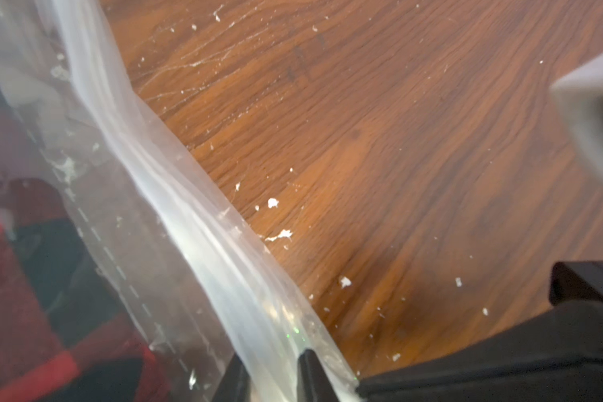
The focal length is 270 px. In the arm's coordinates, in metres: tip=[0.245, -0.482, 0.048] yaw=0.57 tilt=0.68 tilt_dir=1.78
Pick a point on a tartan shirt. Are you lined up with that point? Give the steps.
Tartan shirt: pixel (13, 340)
Spot straight below the gripper: (261, 335)
Error right in the image ≈ -0.084 m
Error up in the image ≈ 0.005 m
Image right, in the arm's axes = (cos(yaw), sin(yaw)) = (cos(0.57), sin(0.57)) = (0.842, 0.540)
Image up, in the arm's axes = (-sin(yaw), cos(yaw)) = (-0.540, 0.842)
Move = error right × image right + error up × image up = -0.084 × (0.842, 0.540) + 0.005 × (-0.540, 0.842) = (-0.073, -0.041) m
Target = tip + move = (0.245, -0.482) + (-0.073, -0.041) = (0.172, -0.523) m
Length of the move = √((-0.073)² + (-0.041)²) = 0.084 m
Lined up (within 0.02 m)? 0.084 ≥ 0.02, so no
